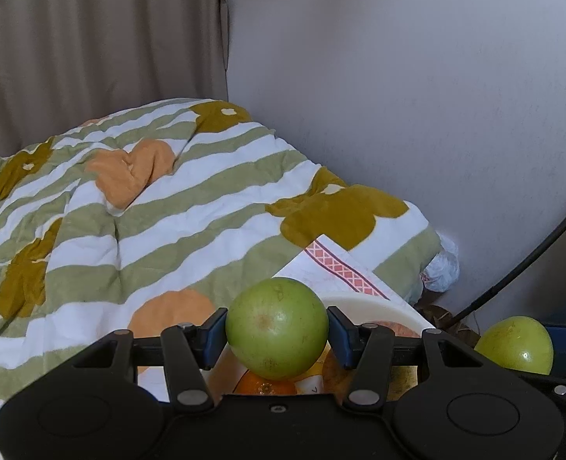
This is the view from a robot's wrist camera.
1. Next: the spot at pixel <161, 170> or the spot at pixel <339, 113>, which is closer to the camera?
spot at pixel <161, 170>
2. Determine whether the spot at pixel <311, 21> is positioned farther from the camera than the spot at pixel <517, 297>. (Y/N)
Y.
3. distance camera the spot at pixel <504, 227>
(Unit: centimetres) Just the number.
53.7
